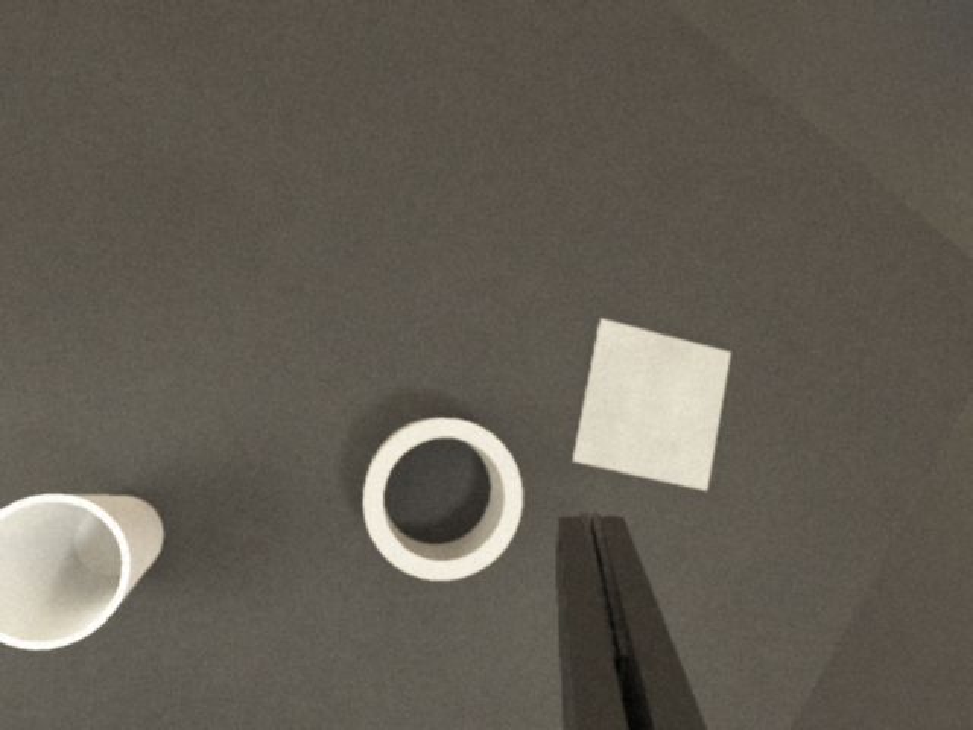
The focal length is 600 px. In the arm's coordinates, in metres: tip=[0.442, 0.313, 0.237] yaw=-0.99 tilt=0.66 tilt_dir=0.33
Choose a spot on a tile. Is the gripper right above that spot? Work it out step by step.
Tile: pixel (651, 405)
Spot straight below the gripper: (442, 451)
Error right in the picture: about 0.157 m
Error up in the picture: about 0.031 m
Picture right, in the arm's axes = (cos(yaw), sin(yaw)) = (cos(-0.99), sin(-0.99)) = (0.549, -0.836)
Picture up, in the arm's axes = (-sin(yaw), cos(yaw)) = (0.836, 0.549)
Move = error right * picture right + error up * picture up = 0.157 * (0.549, -0.836) + 0.031 * (0.836, 0.549) = (0.112, -0.114) m
New position = tip + move = (0.442, 0.313) + (0.112, -0.114) = (0.554, 0.199) m
Distance to move = sqrt(0.112^2 + (-0.114)^2) = 0.160 m
Lined up (within 0.02 m)? 0.160 >= 0.02, so no
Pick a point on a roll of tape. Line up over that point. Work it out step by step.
Roll of tape: pixel (472, 543)
Spot straight below the gripper: (442, 451)
Error right in the picture: about 0.016 m
Error up in the picture: about -0.058 m
Picture right, in the arm's axes = (cos(yaw), sin(yaw)) = (cos(-0.99), sin(-0.99)) = (0.549, -0.836)
Picture up, in the arm's axes = (-sin(yaw), cos(yaw)) = (0.836, 0.549)
Move = error right * picture right + error up * picture up = 0.016 * (0.549, -0.836) + (-0.058) * (0.836, 0.549) = (-0.040, -0.045) m
New position = tip + move = (0.442, 0.313) + (-0.040, -0.045) = (0.402, 0.268) m
Distance to move = sqrt((-0.040)^2 + (-0.045)^2) = 0.060 m
Lined up already (within 0.02 m)? 0.060 >= 0.02, so no
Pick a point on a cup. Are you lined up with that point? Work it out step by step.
Cup: pixel (70, 563)
Spot straight below the gripper: (442, 451)
Error right in the picture: about -0.229 m
Error up in the picture: about -0.060 m
Picture right, in the arm's axes = (cos(yaw), sin(yaw)) = (cos(-0.99), sin(-0.99)) = (0.549, -0.836)
Picture up, in the arm's axes = (-sin(yaw), cos(yaw)) = (0.836, 0.549)
Move = error right * picture right + error up * picture up = -0.229 * (0.549, -0.836) + (-0.060) * (0.836, 0.549) = (-0.176, 0.159) m
New position = tip + move = (0.442, 0.313) + (-0.176, 0.159) = (0.266, 0.472) m
Distance to move = sqrt((-0.176)^2 + 0.159^2) = 0.237 m
Lined up (within 0.02 m)? 0.237 >= 0.02, so no
